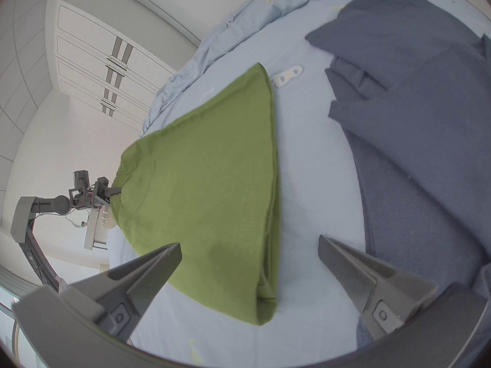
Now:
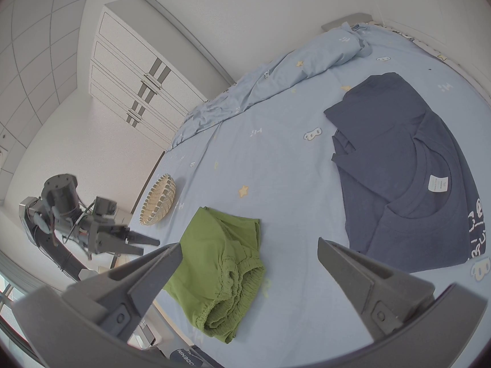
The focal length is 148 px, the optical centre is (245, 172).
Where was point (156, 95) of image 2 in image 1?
[124, 77]
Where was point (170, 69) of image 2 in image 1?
[133, 46]
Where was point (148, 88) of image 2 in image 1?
[114, 72]
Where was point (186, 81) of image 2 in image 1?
[151, 55]
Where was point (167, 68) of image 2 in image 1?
[128, 45]
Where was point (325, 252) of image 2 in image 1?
on the gripper
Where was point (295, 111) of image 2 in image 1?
[262, 51]
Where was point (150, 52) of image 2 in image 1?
[109, 32]
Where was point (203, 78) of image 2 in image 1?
[171, 50]
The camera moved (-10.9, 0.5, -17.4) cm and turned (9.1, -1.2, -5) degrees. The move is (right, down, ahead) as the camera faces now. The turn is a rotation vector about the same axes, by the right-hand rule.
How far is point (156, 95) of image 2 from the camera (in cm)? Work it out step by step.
In image 1: (124, 77)
Lens distortion: too large to triangulate
Estimated depth: about 142.2 cm
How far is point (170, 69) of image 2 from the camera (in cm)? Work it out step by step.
In image 1: (133, 46)
Lens distortion: too large to triangulate
Estimated depth: about 113.4 cm
